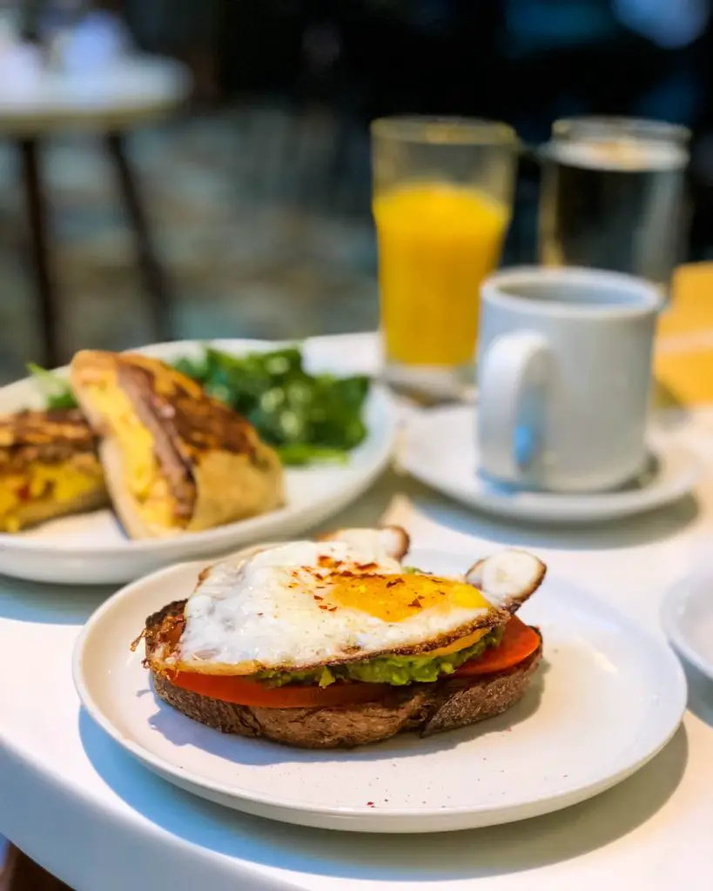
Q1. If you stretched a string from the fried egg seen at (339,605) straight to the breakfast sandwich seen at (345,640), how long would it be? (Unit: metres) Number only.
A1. 0.017

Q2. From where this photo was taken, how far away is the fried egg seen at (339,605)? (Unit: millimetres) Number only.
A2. 526

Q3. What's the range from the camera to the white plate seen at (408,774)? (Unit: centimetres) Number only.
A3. 51.3

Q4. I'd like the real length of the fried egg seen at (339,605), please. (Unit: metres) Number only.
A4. 0.121

